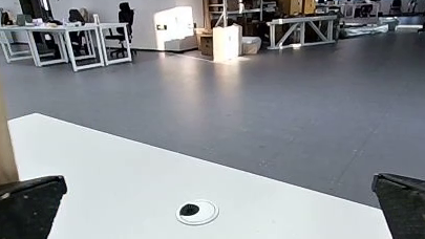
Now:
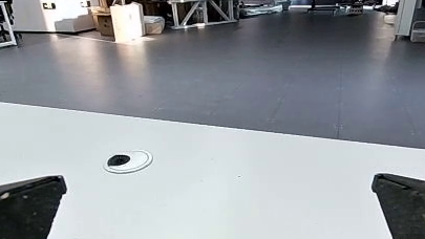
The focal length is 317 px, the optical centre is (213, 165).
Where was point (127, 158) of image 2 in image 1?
[196, 209]
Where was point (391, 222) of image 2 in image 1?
on the gripper
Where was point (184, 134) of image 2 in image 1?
[250, 189]
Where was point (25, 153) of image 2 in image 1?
[119, 190]
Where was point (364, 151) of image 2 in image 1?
out of view
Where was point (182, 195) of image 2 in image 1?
out of view
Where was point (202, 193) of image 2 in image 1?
out of view
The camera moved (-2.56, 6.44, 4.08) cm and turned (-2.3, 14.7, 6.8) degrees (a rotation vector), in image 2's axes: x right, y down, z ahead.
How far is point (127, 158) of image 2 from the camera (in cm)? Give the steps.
In image 1: (196, 209)
Lens distortion: small
Corrected for the turn = (196, 209) rotated by (2.3, -14.7, -6.8) degrees = (117, 205)
Shift in y = 205 − 158 = 47 px
Pixels from centre = 205 − 165 = 40 px
Depth = (focal length × move down − pixels from centre × move ahead) ÷ shift = (317 × 6.44 − 40 × 4.08) ÷ 47 = (2041.48 − 163.2) ÷ 47 = 1878.28 ÷ 47 = 40.0 cm
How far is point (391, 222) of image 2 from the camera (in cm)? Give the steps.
In image 1: it moves with the camera, so can't triangulate
Depth by eye ≈ 9.0 cm
